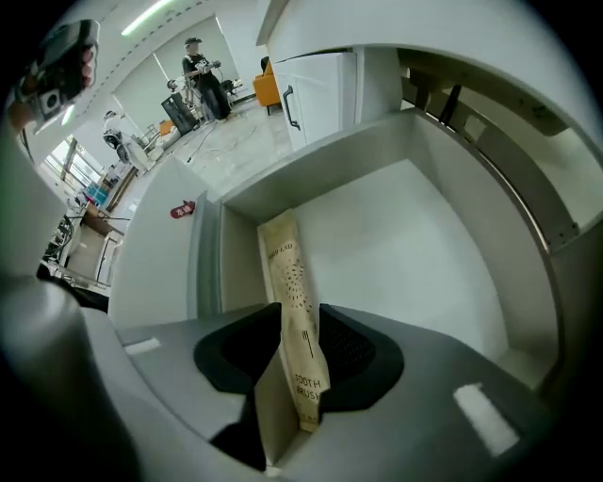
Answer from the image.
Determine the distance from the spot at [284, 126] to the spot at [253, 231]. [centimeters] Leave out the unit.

173.6

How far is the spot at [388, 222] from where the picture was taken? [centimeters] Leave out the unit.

12.0

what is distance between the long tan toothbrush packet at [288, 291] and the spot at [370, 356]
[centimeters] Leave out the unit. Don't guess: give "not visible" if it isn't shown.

8.9

